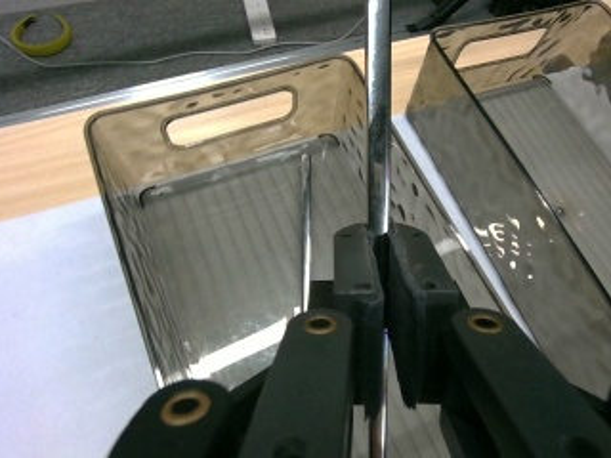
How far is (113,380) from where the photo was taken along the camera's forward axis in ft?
0.797

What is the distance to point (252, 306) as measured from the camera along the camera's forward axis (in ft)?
0.856

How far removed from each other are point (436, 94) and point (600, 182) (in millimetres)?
160

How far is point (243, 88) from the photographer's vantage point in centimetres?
24.8

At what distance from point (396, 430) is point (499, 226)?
0.140 meters

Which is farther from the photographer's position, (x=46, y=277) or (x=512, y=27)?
(x=512, y=27)

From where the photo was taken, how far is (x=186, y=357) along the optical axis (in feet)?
0.812

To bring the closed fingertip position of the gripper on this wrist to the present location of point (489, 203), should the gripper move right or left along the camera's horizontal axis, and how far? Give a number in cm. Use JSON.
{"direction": "right", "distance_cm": 10.0}

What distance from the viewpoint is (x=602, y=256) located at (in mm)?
284

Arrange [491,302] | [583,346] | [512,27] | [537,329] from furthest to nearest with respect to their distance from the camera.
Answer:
[512,27]
[537,329]
[583,346]
[491,302]

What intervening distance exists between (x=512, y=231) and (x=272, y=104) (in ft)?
0.564

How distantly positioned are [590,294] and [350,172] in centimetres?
17.2

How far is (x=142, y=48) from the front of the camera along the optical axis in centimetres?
128.9

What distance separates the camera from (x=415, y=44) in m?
0.396

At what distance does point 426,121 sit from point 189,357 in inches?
9.01

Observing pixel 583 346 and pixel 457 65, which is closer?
pixel 583 346

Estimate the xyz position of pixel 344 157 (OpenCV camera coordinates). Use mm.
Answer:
(30, -54, 309)

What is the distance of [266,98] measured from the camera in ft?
0.860

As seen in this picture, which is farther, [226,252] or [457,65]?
[457,65]

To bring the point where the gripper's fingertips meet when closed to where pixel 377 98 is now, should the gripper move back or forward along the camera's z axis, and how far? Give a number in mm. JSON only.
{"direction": "back", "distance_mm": 19}

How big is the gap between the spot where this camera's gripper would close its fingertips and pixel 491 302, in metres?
0.112

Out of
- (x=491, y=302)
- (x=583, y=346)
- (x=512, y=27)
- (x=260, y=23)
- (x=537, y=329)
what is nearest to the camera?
(x=491, y=302)

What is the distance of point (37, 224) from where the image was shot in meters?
0.283

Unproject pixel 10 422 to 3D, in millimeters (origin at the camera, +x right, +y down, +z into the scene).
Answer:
(-155, 102, 233)

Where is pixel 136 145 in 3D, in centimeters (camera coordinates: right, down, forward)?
(-10.0, -5.0, 25.8)

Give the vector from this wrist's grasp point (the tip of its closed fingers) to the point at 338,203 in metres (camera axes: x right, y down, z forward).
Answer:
(0.004, -0.026, 0.182)

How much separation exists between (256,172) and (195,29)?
1229 mm
